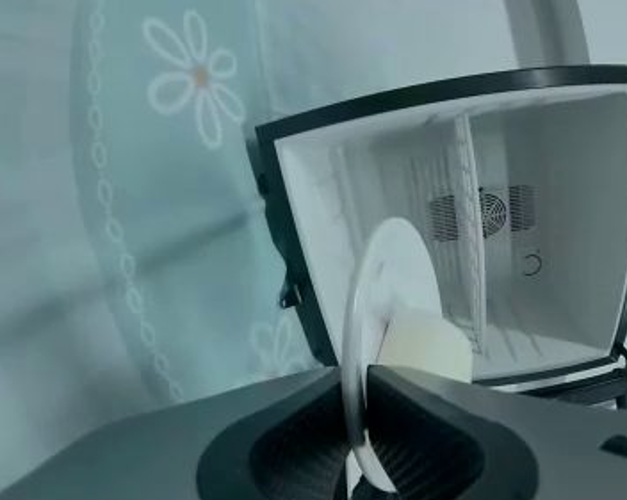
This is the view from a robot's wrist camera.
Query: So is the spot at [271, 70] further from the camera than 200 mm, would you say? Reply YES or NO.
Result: YES
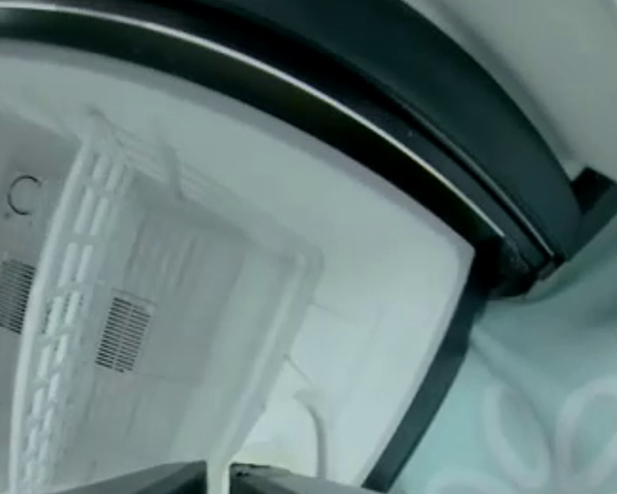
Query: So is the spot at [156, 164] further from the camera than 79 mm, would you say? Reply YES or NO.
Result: YES
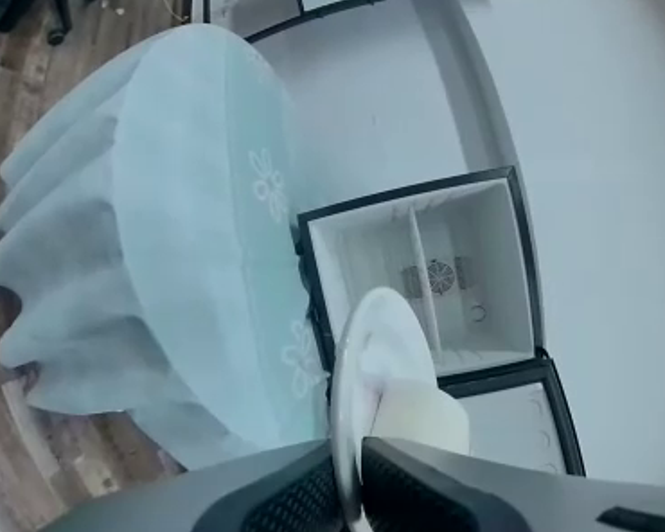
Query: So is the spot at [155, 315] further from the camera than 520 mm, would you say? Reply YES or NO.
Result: NO
